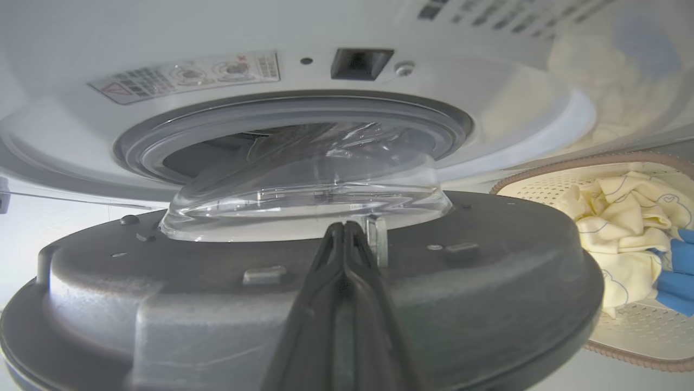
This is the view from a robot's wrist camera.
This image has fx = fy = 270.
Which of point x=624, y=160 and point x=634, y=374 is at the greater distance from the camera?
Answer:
point x=634, y=374
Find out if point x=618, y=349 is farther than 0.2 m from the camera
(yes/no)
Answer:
yes
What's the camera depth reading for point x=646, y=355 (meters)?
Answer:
approximately 0.284 m
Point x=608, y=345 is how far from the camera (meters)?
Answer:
approximately 0.315 m
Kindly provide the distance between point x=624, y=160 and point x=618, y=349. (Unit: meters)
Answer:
approximately 0.225 m
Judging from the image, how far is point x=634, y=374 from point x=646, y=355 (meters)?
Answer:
approximately 0.174 m
